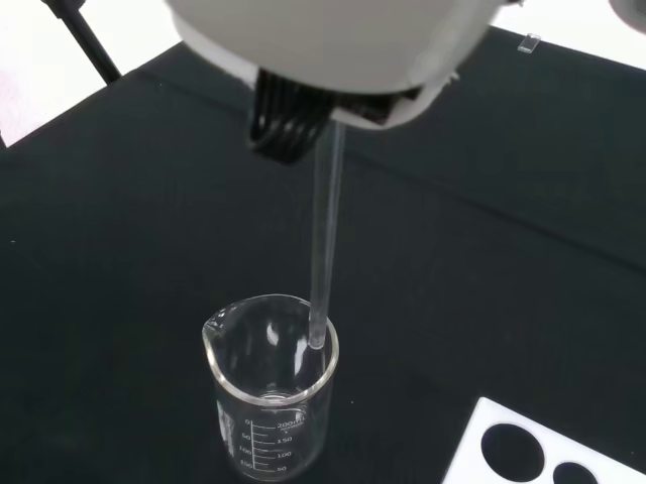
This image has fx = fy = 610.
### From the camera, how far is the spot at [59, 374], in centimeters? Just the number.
41

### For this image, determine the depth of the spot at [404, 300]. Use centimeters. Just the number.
47

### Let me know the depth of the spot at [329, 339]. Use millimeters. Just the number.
324

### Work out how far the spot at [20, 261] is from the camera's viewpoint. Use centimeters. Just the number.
48

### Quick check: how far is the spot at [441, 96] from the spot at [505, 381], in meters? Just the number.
0.36

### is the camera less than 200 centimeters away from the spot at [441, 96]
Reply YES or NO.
YES

